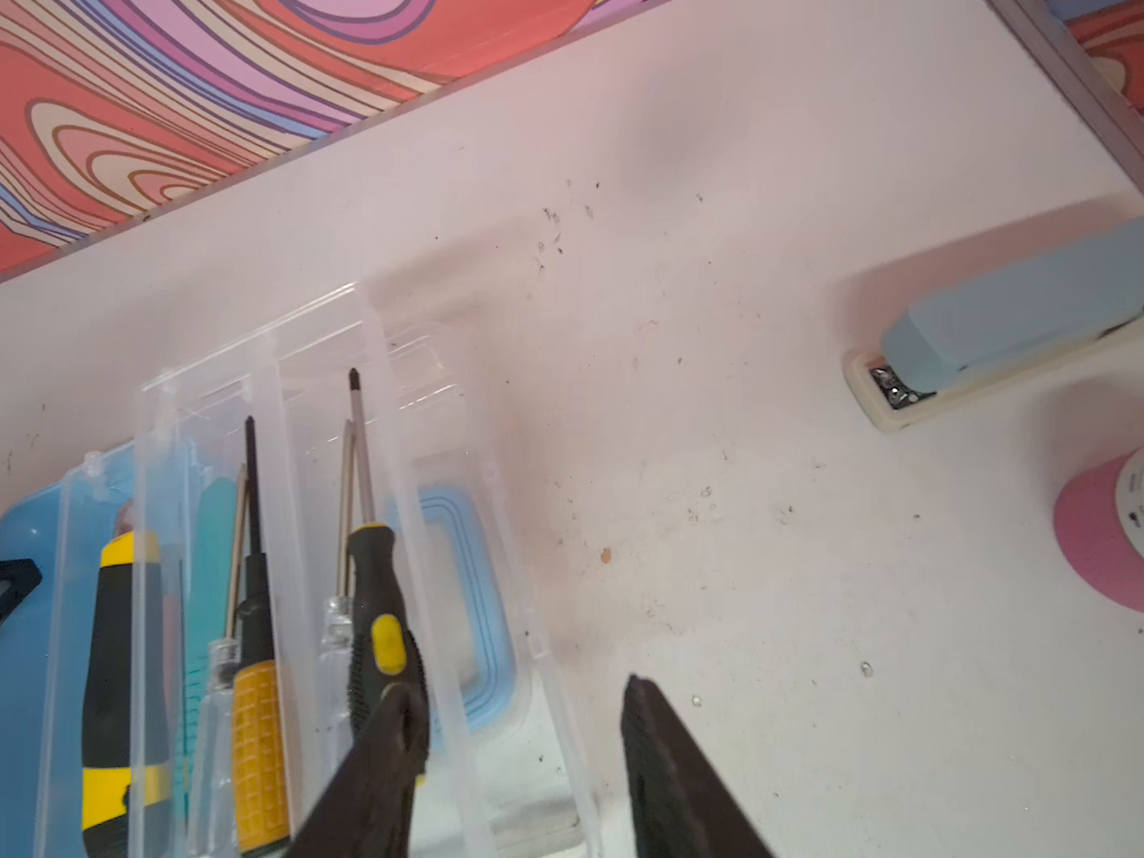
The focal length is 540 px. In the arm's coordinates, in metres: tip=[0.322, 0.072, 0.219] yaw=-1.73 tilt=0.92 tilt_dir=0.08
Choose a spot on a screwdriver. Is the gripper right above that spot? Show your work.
Screwdriver: at (260, 789)
Spot straight below the gripper: (626, 677)
Offset right in the image ≈ -0.106 m
Offset up in the image ≈ -0.028 m
Image right, in the arm's axes = (cos(yaw), sin(yaw)) = (cos(-1.73), sin(-1.73)) = (-0.159, -0.987)
Image up, in the arm's axes = (-sin(yaw), cos(yaw)) = (0.987, -0.159)
Move = offset right × image right + offset up × image up = -0.106 × (-0.159, -0.987) + (-0.028) × (0.987, -0.159) = (-0.011, 0.109) m
Target = tip + move = (0.322, 0.072) + (-0.011, 0.109) = (0.311, 0.181) m
Distance to move = √((-0.011)² + 0.109²) = 0.110 m
Lined up (within 0.02 m)? 0.110 ≥ 0.02, so no
